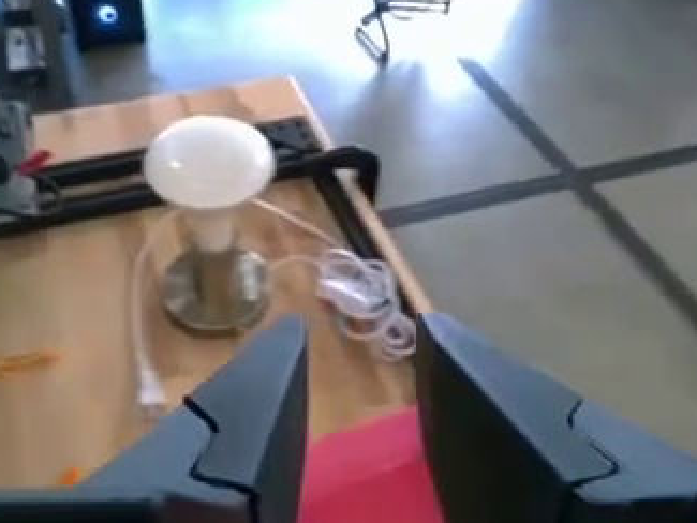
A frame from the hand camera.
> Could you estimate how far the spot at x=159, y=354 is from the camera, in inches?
23.0 inches
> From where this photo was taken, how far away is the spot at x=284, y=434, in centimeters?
7.2 centimeters
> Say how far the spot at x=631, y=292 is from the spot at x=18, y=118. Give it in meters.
1.591 meters
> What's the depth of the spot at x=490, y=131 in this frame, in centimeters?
228.3 centimeters
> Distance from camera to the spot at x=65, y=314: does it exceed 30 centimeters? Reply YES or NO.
YES
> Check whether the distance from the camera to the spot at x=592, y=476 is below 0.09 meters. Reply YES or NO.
YES
